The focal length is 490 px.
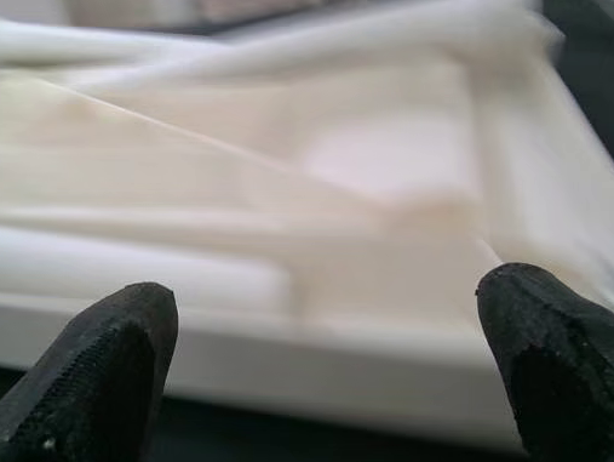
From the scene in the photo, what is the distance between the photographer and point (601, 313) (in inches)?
2.84

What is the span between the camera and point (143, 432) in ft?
0.255

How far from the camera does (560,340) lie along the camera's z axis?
7.2 cm

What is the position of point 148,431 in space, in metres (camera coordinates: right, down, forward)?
(-0.026, 0.033, 0.080)

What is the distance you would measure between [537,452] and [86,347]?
71 millimetres

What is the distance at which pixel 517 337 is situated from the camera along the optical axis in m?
0.084

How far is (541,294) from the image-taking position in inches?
3.13

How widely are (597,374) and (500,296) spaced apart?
0.025m

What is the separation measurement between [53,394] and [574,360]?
0.228ft

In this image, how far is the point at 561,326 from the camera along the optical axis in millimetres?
72

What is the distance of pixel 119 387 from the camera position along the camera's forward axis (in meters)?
0.070

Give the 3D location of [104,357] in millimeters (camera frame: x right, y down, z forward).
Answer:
(-29, 18, 68)

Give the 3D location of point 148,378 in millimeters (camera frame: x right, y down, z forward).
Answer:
(-26, 24, 80)

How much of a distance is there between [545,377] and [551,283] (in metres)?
0.016

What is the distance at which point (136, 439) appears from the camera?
0.075 meters

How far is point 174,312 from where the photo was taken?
0.100 m
